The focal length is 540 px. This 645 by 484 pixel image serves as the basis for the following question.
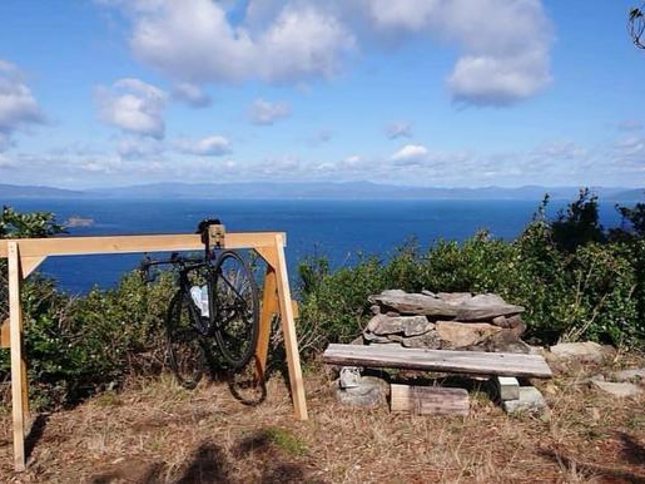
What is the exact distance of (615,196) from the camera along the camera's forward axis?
1616 centimetres

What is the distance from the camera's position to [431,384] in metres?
5.15

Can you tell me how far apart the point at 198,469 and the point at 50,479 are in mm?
955

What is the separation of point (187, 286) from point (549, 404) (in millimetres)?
3365

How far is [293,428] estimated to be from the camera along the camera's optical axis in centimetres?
436

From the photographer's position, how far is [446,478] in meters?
3.57

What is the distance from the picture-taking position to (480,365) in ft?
15.4

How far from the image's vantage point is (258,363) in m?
5.10

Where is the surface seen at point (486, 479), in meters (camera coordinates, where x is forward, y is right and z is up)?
(3.53, 1.05, -1.53)

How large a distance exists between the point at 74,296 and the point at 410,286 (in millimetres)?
4033

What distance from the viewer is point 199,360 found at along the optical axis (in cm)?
540

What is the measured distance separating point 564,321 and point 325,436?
374cm

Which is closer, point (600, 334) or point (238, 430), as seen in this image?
point (238, 430)

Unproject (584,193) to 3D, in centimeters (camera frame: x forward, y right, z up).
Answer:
(865, 411, 76)

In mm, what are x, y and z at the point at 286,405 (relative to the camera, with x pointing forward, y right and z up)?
(4834, -325, -1454)

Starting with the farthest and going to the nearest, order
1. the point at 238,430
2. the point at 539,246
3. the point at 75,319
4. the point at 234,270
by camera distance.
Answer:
the point at 539,246 > the point at 234,270 > the point at 75,319 > the point at 238,430

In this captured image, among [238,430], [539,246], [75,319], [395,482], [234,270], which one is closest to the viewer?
[395,482]

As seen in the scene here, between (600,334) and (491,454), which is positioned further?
(600,334)

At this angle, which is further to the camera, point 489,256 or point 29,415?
point 489,256

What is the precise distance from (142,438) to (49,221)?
266 centimetres

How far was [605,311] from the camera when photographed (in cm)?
668

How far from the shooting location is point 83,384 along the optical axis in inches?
204

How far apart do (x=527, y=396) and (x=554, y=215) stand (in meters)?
5.15
